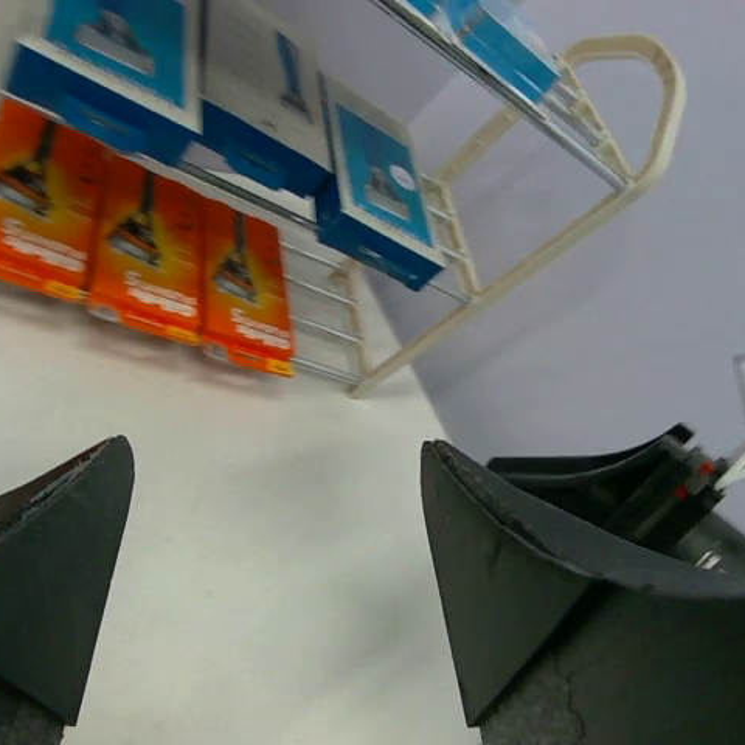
Is the blue box located at (114,62) at a distance of less than 30 inches from the tips of the gripper fingers? Reply YES or NO.
YES
With 24 inches more along my pointing direction, would I still be short of the orange cardboard razor box located at (246,329)? Reply YES or NO.
NO
Which way is the orange cardboard razor box located at (246,329) from the gripper, left or right?
Left
